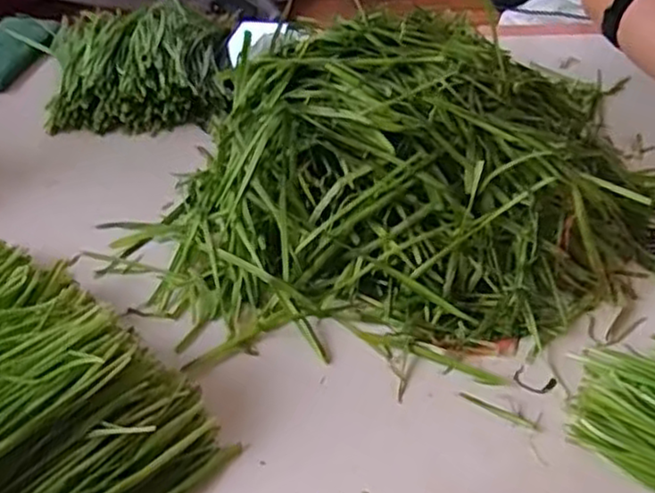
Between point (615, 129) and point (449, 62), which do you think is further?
point (615, 129)

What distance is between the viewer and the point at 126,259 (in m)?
0.60

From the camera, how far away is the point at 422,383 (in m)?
0.49

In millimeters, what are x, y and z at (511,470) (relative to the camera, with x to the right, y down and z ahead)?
(117, 141, 437)

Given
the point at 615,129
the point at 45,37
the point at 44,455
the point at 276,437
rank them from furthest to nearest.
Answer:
the point at 45,37
the point at 615,129
the point at 276,437
the point at 44,455

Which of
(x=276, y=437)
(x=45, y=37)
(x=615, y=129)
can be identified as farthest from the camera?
(x=45, y=37)

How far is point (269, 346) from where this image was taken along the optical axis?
0.52 meters

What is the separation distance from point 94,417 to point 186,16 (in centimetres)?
60.6

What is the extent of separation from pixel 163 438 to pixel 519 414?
0.767ft

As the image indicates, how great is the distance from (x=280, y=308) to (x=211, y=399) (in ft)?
0.31

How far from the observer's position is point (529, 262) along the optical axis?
531 millimetres

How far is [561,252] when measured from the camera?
0.53m

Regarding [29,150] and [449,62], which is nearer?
[449,62]

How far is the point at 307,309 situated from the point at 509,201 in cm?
17.6

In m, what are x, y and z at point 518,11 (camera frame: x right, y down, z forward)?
(0.315, -0.388, 1.161)

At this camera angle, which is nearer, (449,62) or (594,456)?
(594,456)

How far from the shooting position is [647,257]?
1.857 feet

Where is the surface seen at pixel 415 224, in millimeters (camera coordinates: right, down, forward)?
(68, -17, 537)

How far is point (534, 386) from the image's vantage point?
0.48 m

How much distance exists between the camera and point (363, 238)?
1.781 ft

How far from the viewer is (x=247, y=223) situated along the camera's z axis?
1.870 ft

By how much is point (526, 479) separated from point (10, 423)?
1.025 ft

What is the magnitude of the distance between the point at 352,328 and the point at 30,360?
0.732ft
